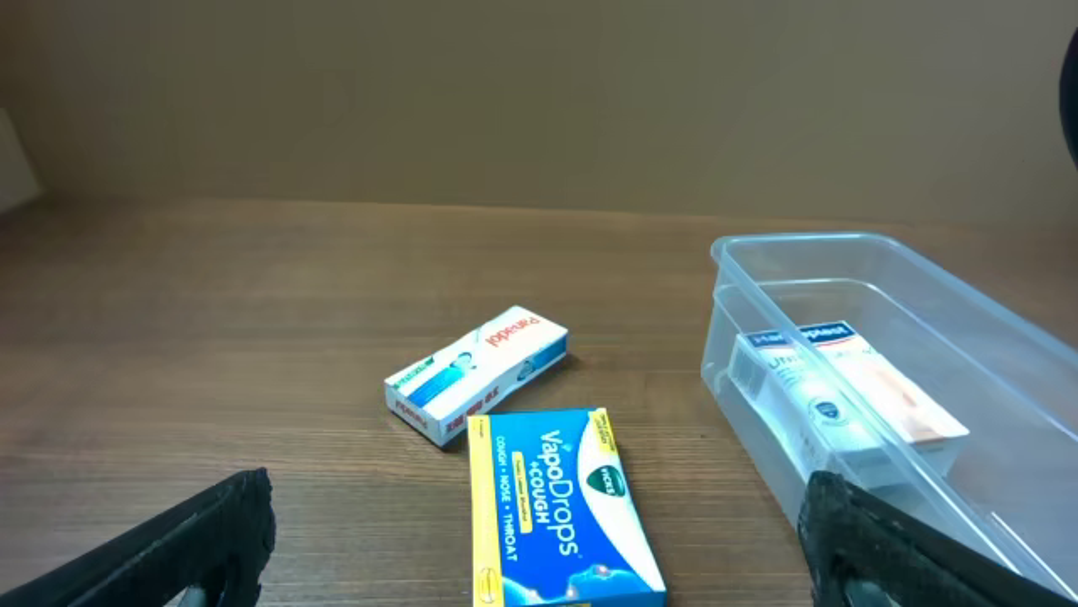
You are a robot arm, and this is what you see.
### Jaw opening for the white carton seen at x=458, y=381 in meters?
0.047 m

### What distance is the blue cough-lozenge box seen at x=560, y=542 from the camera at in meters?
0.241 m

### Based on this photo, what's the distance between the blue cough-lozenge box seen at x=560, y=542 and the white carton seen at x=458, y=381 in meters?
0.120 m

